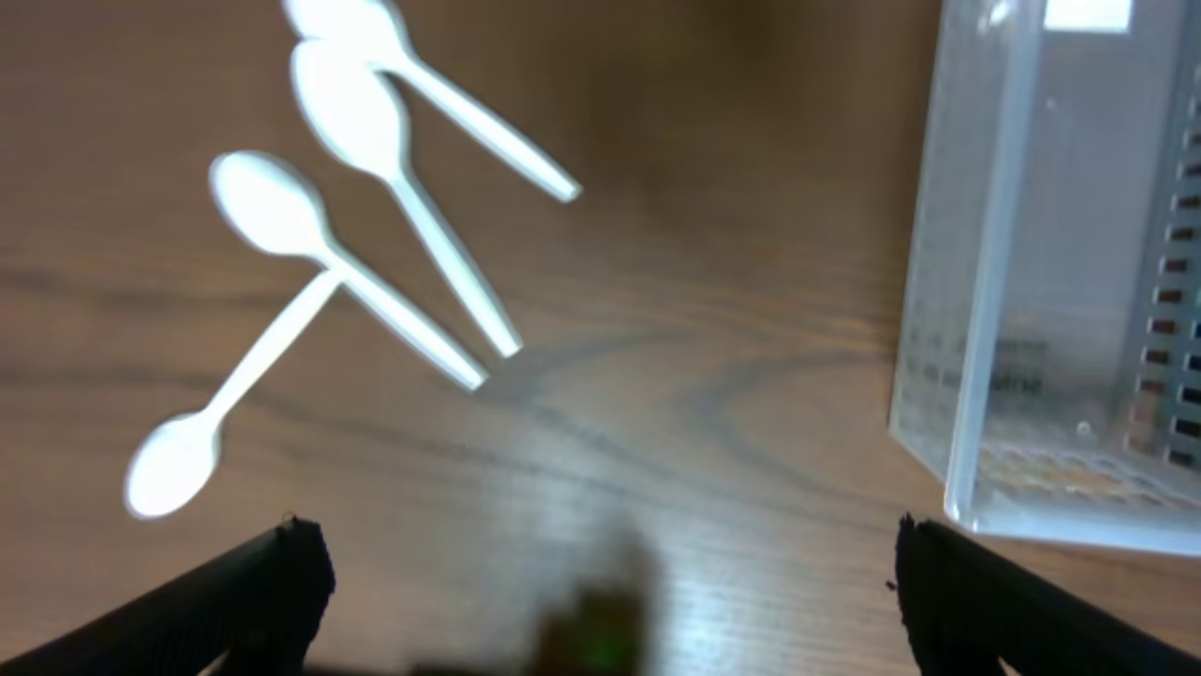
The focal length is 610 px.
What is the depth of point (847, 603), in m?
0.301
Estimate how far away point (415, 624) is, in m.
0.315
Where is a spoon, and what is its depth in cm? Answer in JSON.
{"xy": [351, 106], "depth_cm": 28.3}
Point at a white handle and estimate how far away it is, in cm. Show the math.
Location: (511, 147)
Opposite edges: (407, 64), (573, 196)
Apparent size = sqrt((573 - 407)^2 + (196 - 64)^2) = 212 px
True size: about 9.9 cm
Distance from the camera = focal length * true size / apparent size = 610 * 9.9 / 212 = 28.5 cm
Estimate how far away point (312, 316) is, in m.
0.300
